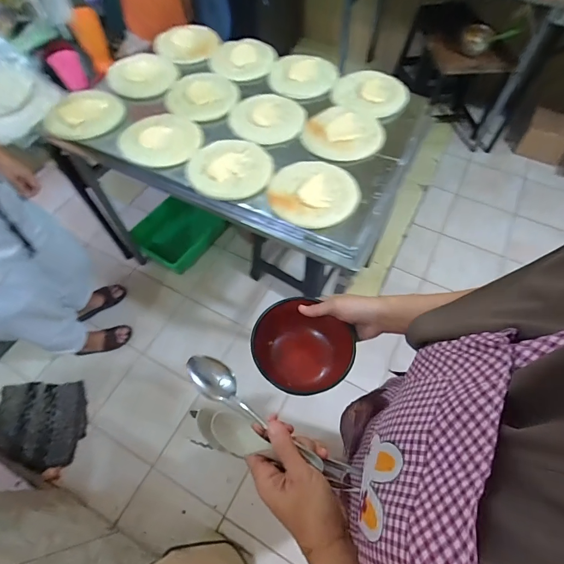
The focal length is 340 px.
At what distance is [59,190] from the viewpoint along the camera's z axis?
155.3 centimetres

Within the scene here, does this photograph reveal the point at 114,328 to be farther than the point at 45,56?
Yes

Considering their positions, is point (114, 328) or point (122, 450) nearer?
point (122, 450)

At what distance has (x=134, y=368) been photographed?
1405 millimetres

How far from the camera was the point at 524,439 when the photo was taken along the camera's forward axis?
0.570 ft

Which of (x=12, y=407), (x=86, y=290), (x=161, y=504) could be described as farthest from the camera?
(x=86, y=290)

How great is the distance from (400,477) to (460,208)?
1.90 m

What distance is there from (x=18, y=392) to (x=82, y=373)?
0.25 m

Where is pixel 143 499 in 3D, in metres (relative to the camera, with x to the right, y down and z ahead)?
(-0.467, 0.733, 1.156)

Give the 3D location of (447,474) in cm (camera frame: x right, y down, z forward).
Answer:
(9.4, 10.9, 19.4)

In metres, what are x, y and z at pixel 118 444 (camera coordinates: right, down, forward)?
(-0.603, 0.601, 1.269)

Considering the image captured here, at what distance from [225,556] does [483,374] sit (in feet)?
3.04

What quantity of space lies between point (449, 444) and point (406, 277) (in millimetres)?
1510

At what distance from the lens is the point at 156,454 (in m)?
1.25

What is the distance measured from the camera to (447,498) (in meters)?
0.18

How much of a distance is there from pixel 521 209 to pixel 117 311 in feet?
6.56

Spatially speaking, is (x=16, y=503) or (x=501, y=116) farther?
(x=501, y=116)

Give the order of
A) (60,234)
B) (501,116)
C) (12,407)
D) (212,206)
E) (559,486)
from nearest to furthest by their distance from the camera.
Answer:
(559,486) → (212,206) → (60,234) → (12,407) → (501,116)

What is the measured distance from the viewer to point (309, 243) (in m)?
0.76

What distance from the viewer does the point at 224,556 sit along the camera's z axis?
846 mm

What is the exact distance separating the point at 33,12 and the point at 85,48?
0.43m

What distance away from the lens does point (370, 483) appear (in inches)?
9.96

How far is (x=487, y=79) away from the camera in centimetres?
180.7
